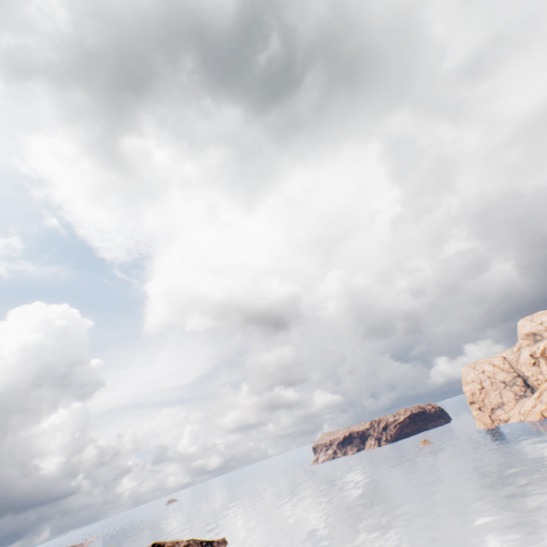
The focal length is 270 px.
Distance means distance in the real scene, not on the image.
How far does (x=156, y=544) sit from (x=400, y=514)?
66308 millimetres

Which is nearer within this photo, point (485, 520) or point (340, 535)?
point (485, 520)

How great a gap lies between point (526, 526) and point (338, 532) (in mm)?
41687

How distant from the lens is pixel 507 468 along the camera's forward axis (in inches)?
2857

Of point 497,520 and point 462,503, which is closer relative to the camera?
point 497,520

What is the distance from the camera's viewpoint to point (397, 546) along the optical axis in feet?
175

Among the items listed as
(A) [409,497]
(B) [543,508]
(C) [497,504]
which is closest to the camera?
(B) [543,508]

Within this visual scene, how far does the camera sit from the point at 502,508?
53969 millimetres

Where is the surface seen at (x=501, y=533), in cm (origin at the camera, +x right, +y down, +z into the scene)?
(3870, 4422, 4647)

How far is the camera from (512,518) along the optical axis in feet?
163

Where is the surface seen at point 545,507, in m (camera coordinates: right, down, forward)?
(49.49, 42.49, 49.72)

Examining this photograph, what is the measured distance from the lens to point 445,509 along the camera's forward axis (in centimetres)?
6169

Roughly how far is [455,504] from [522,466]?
2479cm

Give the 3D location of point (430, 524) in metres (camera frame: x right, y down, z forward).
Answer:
(33.03, 52.82, 57.59)

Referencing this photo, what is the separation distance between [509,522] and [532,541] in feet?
26.0

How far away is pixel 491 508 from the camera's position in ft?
182

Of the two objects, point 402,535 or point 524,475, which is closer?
point 402,535

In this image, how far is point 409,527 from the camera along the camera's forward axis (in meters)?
59.1

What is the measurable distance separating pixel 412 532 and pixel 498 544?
59.1ft

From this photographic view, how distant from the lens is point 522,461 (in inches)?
2904

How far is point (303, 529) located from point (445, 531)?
141 feet

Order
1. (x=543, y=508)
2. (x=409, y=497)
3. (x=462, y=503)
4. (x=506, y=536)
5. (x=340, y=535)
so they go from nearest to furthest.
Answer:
1. (x=506, y=536)
2. (x=543, y=508)
3. (x=462, y=503)
4. (x=340, y=535)
5. (x=409, y=497)

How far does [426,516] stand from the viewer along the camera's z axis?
61.4m
